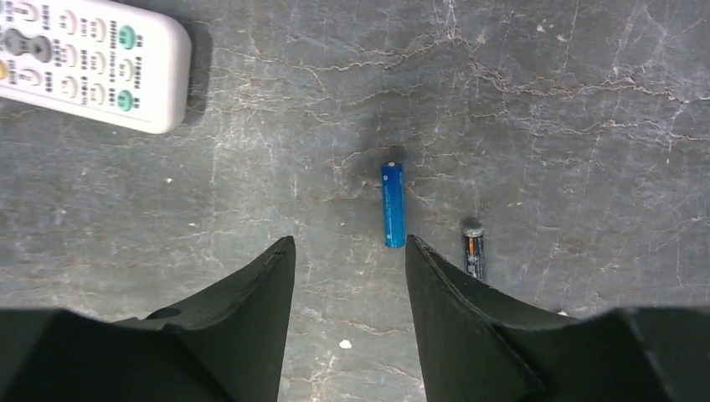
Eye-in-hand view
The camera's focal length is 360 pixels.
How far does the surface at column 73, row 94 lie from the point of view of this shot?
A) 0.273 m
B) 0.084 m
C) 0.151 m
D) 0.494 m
C)
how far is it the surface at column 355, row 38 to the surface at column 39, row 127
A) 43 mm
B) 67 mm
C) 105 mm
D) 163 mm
D)
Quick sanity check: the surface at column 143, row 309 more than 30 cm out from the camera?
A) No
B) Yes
A)
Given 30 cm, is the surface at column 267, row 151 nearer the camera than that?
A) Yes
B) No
A)
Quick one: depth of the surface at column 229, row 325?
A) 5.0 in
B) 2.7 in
B)
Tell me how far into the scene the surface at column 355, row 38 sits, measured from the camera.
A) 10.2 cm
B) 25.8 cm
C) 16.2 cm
C)
